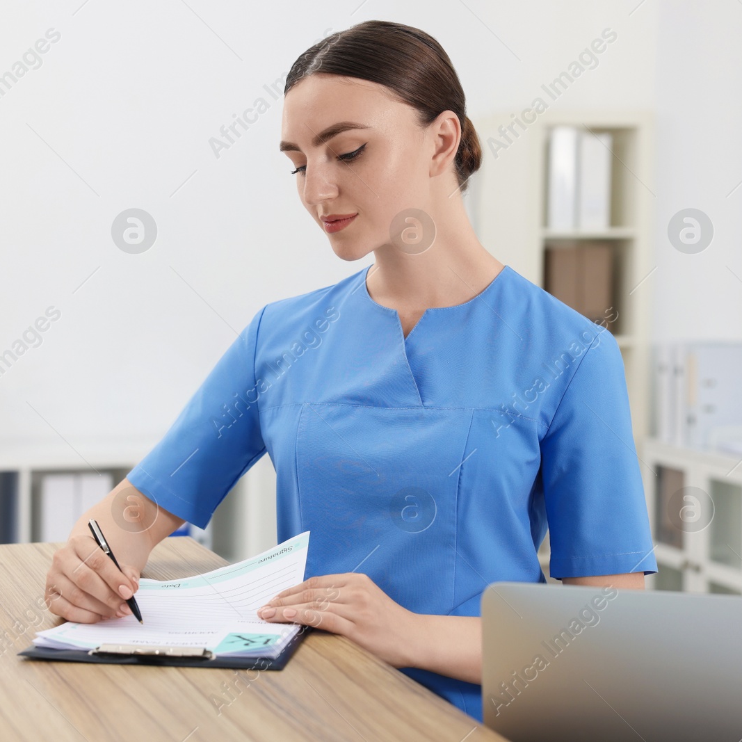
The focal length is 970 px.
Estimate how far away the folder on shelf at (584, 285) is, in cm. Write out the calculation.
Edge pixels: (606, 242), (606, 327)
True size ≈ 30.1 cm
Apparent size = 327 - 242 = 85 px
Distance from the camera = focal length × true size / apparent size = 970 × 30.1 / 85 = 343.5 cm
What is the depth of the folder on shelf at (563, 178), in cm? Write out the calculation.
Edge pixels: (564, 126), (561, 231)
True size ≈ 36.5 cm
Apparent size = √((564 - 561)² + (231 - 126)²) = 105 px
Distance from the camera = focal length × true size / apparent size = 970 × 36.5 / 105 = 337.2 cm
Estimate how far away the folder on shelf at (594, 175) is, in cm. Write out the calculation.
Edge pixels: (595, 133), (593, 231)
True size ≈ 34.2 cm
Apparent size = √((595 - 593)² + (231 - 133)²) = 98 px
Distance from the camera = focal length × true size / apparent size = 970 × 34.2 / 98 = 338.5 cm
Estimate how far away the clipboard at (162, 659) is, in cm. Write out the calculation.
Edge pixels: (19, 654), (307, 636)
True size ≈ 24.5 cm
Apparent size = √((307 - 19)² + (654 - 636)²) = 289 px
Distance from the camera = focal length × true size / apparent size = 970 × 24.5 / 289 = 82.2 cm
